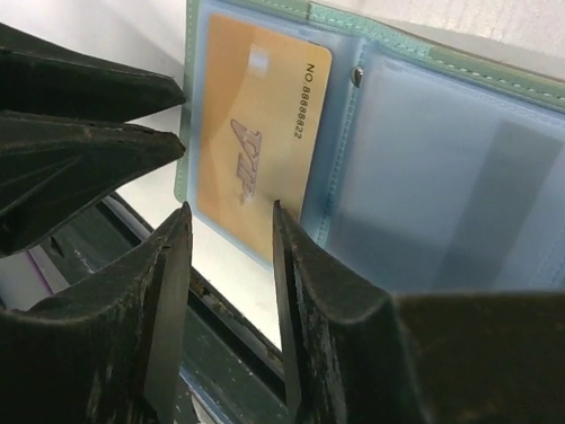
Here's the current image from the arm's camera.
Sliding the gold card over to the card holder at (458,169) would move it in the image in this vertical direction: down.
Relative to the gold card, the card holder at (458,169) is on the right in the image.
